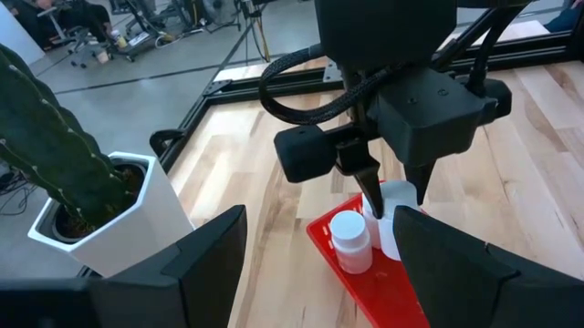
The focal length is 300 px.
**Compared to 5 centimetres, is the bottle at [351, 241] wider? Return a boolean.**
False

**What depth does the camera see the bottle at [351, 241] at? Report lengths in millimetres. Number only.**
301

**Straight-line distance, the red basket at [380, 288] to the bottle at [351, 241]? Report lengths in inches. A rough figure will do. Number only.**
3

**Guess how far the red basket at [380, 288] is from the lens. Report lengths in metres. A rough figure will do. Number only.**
0.33

